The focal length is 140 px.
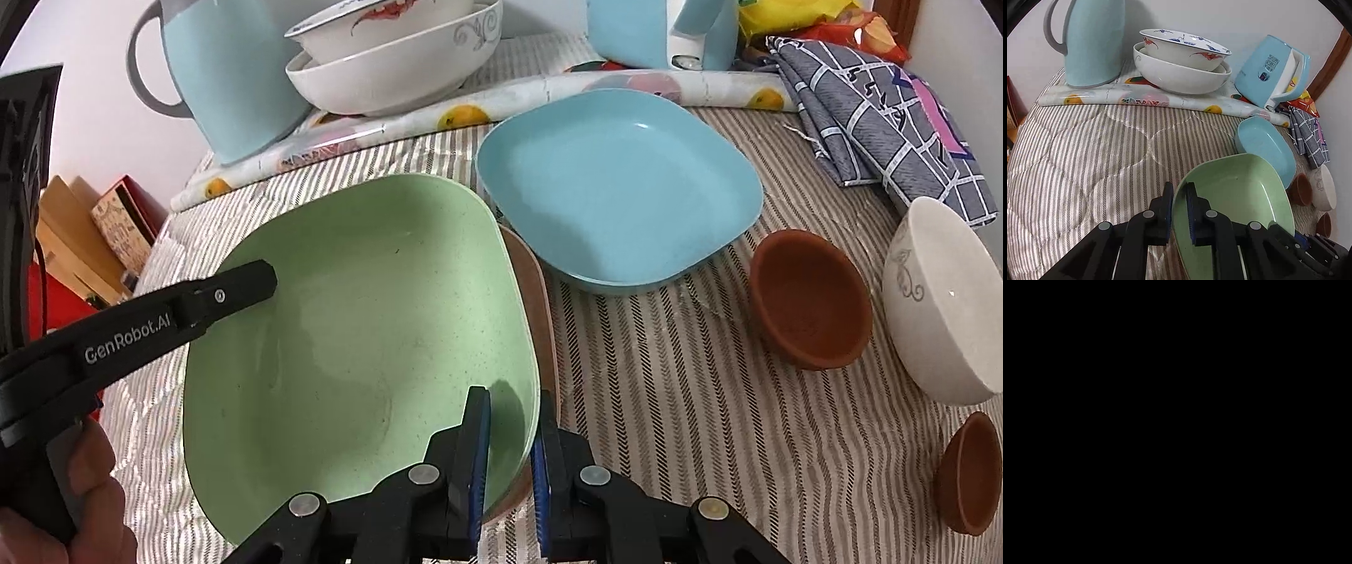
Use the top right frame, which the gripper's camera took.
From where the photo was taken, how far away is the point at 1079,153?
0.509 feet

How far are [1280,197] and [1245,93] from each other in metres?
0.288

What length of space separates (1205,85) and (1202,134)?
0.265 feet

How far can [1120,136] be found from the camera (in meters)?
0.188

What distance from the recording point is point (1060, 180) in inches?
5.01

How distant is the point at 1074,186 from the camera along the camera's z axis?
13.1 centimetres

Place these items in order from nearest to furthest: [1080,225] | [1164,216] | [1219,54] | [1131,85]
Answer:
[1164,216]
[1080,225]
[1219,54]
[1131,85]

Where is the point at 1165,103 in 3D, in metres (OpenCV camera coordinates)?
(-0.023, -0.059, 0.228)

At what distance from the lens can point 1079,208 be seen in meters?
0.118

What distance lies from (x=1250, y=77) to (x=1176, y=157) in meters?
0.287

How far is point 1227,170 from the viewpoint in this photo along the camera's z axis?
148 mm

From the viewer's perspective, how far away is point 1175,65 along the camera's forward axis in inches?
7.07

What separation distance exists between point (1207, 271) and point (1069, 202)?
166 mm

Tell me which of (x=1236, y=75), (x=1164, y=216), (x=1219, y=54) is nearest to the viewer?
(x=1164, y=216)

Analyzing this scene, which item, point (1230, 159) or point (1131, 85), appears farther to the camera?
point (1131, 85)

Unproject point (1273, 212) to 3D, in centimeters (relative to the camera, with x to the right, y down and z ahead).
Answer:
(11.9, 8.8, 13.4)

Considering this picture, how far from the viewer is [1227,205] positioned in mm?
139

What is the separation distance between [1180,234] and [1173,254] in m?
0.054

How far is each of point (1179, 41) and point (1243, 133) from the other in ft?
0.859

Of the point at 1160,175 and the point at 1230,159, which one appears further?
the point at 1160,175

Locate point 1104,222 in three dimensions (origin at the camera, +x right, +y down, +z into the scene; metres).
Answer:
(-0.044, 0.048, 0.066)

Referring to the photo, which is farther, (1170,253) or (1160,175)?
(1160,175)

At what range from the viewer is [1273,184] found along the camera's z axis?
0.471ft
